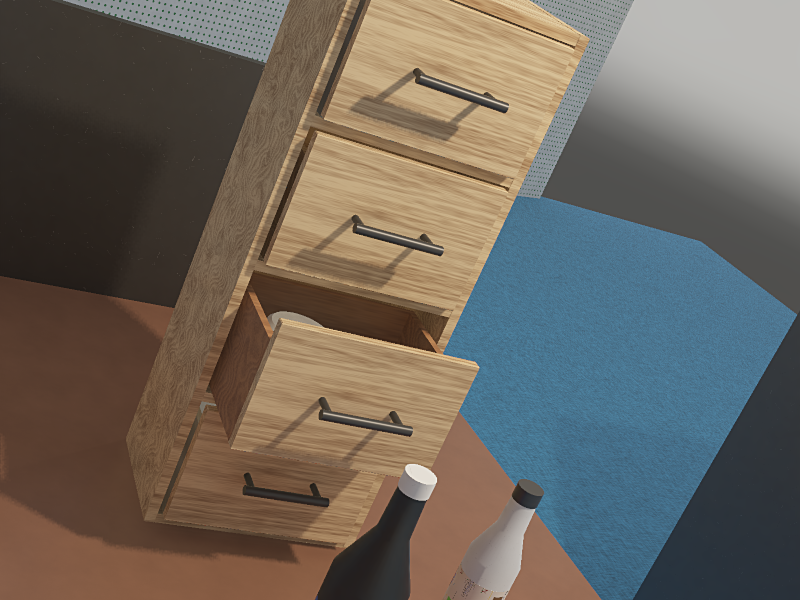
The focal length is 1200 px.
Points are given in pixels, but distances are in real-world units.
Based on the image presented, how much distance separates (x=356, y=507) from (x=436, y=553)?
6.63 inches

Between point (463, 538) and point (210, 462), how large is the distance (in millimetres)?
421

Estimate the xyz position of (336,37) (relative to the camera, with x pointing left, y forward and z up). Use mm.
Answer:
(61, 1148, 251)

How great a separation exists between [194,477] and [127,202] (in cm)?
57.3

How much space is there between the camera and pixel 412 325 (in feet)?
4.536

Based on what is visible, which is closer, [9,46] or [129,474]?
[129,474]

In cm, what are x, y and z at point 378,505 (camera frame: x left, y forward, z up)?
(2.8, 157.7, -27.0)

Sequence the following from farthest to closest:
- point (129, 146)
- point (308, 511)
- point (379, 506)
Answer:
1. point (129, 146)
2. point (379, 506)
3. point (308, 511)

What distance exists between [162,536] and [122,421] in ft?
0.749

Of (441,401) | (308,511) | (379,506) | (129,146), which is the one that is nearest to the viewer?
(441,401)

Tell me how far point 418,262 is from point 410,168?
0.361 feet

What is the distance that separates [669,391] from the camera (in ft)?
14.937

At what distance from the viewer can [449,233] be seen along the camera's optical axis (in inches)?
50.29

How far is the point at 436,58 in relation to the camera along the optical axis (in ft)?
3.865

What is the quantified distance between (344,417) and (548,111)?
0.386 metres

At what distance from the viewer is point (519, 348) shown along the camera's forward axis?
4318 millimetres

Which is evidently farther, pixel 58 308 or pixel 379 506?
pixel 58 308

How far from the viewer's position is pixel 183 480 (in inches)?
51.90

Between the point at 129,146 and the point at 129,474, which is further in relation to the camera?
the point at 129,146

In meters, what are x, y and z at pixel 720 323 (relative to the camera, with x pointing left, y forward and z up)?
(-1.534, 5.737, -0.112)

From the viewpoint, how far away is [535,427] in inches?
147.17

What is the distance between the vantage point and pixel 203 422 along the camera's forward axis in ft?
4.235

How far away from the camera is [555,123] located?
630.3 centimetres
